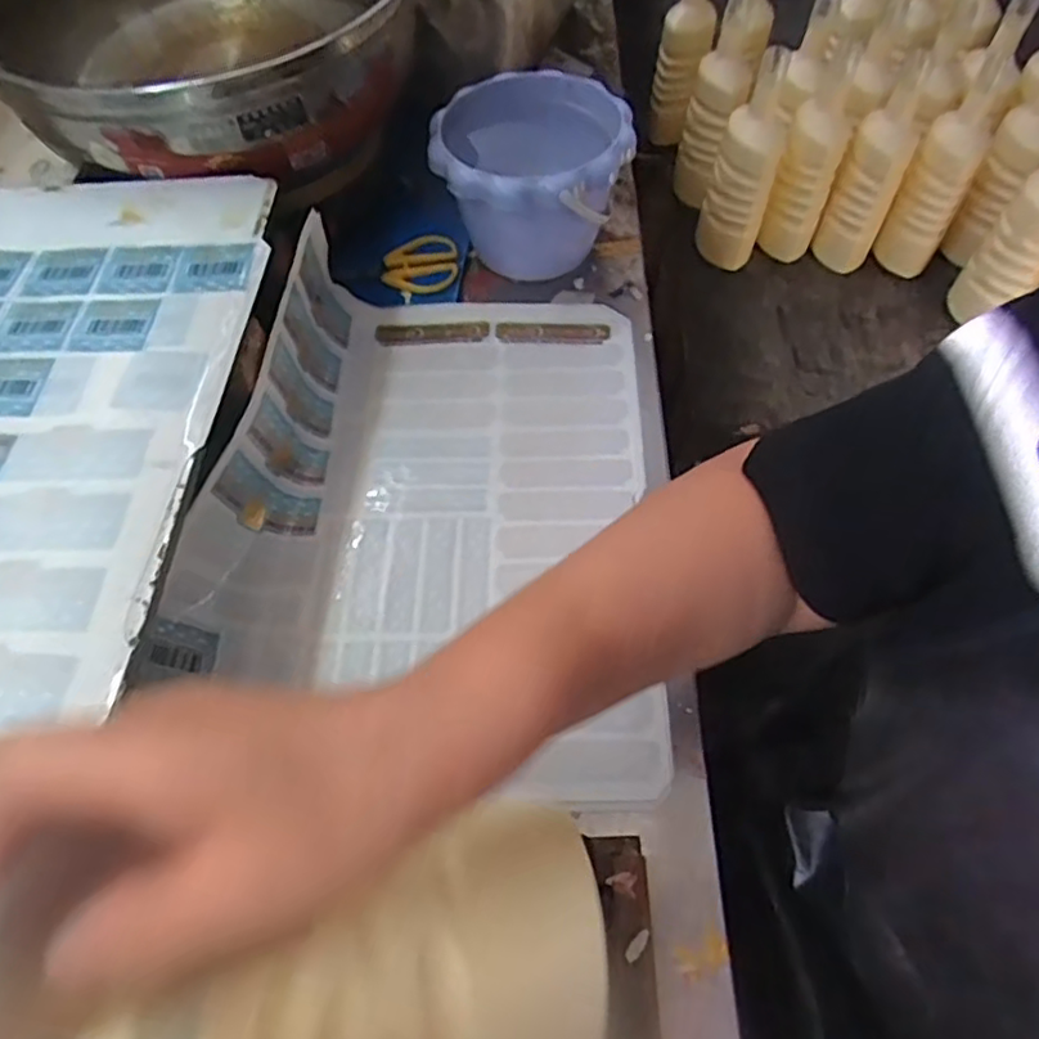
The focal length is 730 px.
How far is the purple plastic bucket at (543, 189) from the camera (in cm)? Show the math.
Edge pixels: (531, 70), (531, 282)
Actual size ~ 17.9 cm
Size in pixels = 282 - 70 = 212 px
Depth = focal length * actual size / size in pixels = 730 * 17.9 / 212 = 61.6 cm
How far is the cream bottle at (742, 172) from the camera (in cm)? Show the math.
Edge pixels: (780, 46), (714, 266)
Actual size ~ 29.5 cm
Size in pixels = sqrt((780 - 714)**2 + (266 - 46)**2) = 230 px
Depth = focal length * actual size / size in pixels = 730 * 29.5 / 230 = 93.6 cm
